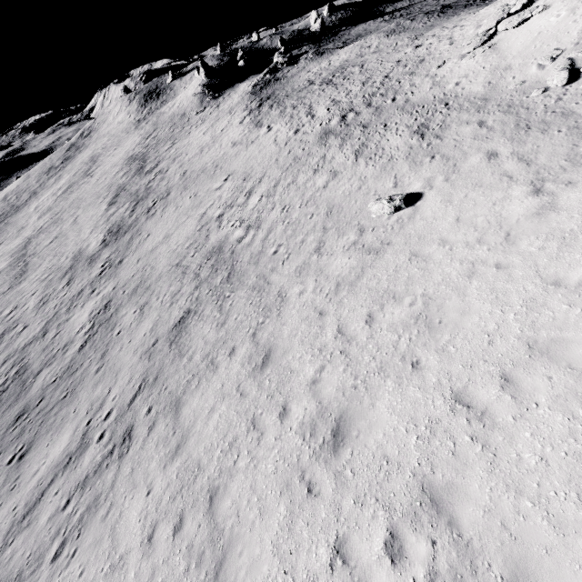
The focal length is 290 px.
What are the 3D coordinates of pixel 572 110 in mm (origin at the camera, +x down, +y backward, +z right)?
(-7424, -11969, 11576)

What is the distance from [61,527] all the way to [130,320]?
10.1 meters

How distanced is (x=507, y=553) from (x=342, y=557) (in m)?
2.98

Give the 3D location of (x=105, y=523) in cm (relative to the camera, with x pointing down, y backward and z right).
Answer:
(744, -931, -592)

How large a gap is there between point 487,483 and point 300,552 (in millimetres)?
4178

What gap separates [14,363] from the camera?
61.3 feet

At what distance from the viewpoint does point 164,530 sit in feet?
27.3

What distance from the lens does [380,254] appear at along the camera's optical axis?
1202cm

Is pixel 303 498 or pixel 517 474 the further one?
pixel 303 498

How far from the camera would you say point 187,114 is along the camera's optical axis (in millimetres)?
48938

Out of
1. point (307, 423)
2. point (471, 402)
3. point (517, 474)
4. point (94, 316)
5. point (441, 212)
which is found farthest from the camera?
point (94, 316)

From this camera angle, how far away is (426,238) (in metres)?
11.4

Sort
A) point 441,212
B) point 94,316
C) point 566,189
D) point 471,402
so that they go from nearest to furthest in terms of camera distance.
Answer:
point 471,402 < point 566,189 < point 441,212 < point 94,316

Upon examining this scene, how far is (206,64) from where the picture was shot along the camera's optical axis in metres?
53.8

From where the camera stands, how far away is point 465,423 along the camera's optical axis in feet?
21.3

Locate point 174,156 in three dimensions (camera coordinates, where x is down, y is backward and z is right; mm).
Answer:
(-16925, -36719, -14745)

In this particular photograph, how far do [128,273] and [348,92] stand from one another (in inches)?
964

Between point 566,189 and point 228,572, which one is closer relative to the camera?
point 228,572

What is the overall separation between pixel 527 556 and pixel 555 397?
295cm

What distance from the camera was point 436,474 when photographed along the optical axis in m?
6.11

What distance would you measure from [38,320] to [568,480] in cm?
2893

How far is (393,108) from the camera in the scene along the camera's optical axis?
20141 mm

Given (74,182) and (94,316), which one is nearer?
(94,316)
